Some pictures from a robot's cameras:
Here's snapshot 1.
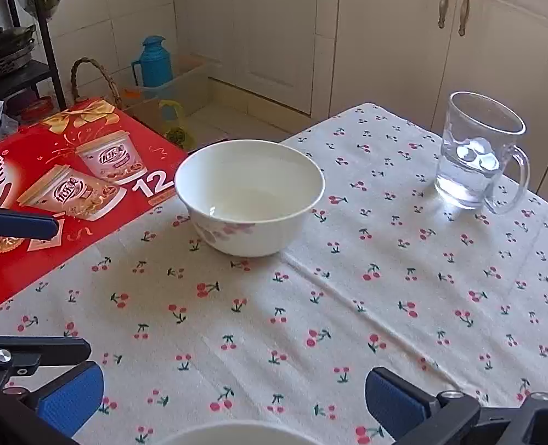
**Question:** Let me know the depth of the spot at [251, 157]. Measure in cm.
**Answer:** 34 centimeters

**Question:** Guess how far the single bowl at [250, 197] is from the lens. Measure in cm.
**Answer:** 35 centimeters

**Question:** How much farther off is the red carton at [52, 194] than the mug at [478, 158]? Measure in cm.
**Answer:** 8 centimeters

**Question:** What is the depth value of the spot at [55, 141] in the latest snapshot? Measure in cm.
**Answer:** 50 centimeters

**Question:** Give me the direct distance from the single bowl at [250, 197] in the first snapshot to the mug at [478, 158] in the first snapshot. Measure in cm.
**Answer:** 21 centimeters

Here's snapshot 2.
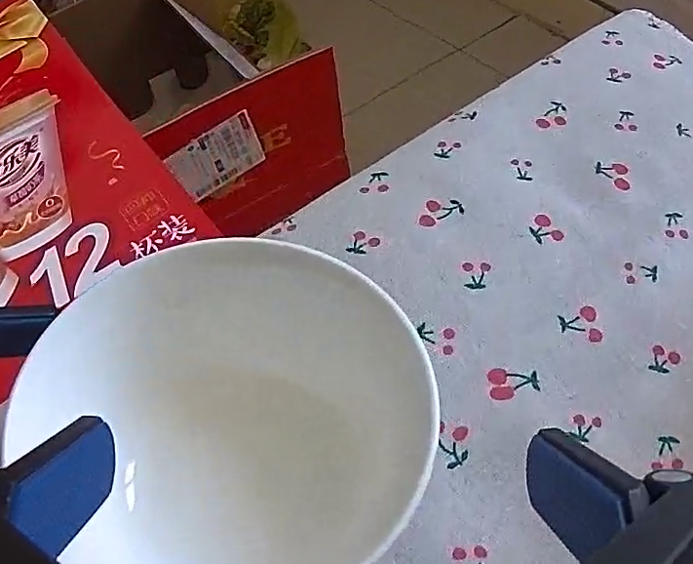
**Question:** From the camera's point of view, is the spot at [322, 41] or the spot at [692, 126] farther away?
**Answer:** the spot at [322, 41]

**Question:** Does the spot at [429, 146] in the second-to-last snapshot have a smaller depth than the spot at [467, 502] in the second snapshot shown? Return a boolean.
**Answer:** false

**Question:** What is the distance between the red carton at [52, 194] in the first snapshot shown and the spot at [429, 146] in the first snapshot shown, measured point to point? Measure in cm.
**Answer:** 44 centimeters

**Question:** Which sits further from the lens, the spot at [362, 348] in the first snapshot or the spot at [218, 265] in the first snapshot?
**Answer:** the spot at [218, 265] in the first snapshot

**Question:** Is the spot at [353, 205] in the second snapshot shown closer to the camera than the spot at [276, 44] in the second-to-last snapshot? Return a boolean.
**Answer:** true

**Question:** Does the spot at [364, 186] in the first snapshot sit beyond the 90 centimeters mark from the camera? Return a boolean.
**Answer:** false

